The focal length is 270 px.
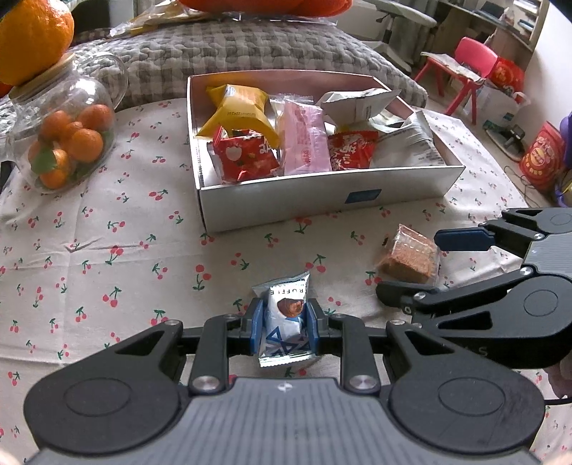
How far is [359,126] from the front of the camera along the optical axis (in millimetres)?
231

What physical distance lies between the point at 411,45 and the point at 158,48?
202.9 cm

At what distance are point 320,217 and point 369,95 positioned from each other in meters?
0.118

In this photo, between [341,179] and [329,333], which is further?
[341,179]

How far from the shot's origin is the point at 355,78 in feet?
1.000

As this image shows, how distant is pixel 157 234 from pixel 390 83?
40.3 cm

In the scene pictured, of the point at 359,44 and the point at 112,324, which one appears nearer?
the point at 112,324

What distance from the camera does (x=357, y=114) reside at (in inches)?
8.51

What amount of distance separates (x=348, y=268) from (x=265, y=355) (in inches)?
3.60

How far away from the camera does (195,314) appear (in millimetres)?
162

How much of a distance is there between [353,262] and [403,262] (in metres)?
0.040

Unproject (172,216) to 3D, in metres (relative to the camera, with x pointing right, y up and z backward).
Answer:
(-0.089, 0.021, -0.200)

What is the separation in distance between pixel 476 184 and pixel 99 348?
0.432 meters

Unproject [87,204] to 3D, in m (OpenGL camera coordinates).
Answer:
(-0.184, 0.036, -0.199)

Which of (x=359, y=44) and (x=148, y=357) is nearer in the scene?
(x=148, y=357)

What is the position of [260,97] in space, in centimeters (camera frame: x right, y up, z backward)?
(-2.4, 14.9, -24.4)

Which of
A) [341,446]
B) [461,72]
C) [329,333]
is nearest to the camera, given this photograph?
[341,446]

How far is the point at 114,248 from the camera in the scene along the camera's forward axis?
0.180 meters

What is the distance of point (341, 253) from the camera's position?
19.4 cm

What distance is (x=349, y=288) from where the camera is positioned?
0.179 m

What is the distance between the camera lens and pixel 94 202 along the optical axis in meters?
0.201

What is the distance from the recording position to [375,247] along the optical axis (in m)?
0.202

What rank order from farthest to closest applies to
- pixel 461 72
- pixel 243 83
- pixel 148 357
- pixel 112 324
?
pixel 461 72
pixel 243 83
pixel 112 324
pixel 148 357
